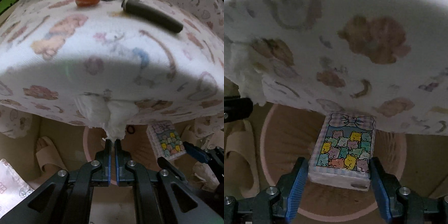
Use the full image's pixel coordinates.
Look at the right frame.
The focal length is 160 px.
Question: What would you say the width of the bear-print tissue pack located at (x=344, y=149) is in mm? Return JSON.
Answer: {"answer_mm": 52}

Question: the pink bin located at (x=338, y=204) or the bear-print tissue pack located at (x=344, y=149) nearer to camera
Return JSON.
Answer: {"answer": "bear-print tissue pack"}

